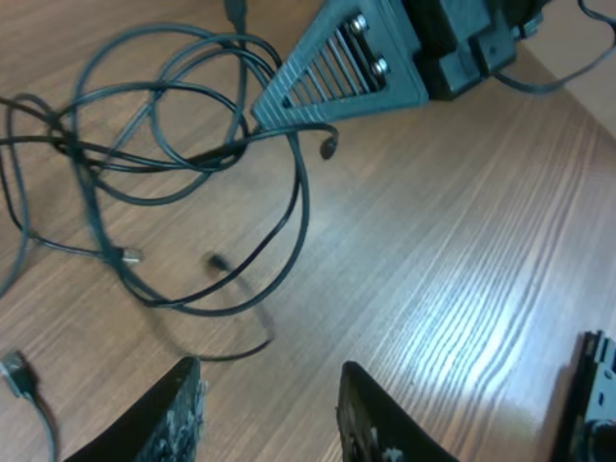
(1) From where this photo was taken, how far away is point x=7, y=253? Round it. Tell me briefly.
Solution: Maybe 30 cm.
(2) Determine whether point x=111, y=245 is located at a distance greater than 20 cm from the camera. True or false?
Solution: true
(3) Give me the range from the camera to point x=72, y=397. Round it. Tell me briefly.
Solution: About 29 cm from the camera.
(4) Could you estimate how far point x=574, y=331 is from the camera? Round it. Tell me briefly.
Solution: The depth is 55 cm.
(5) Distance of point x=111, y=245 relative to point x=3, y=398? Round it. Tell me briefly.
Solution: About 13 cm, straight-line.
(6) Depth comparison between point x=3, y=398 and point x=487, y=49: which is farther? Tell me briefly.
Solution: Point x=3, y=398.
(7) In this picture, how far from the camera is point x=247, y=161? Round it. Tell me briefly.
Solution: Close to 42 cm.
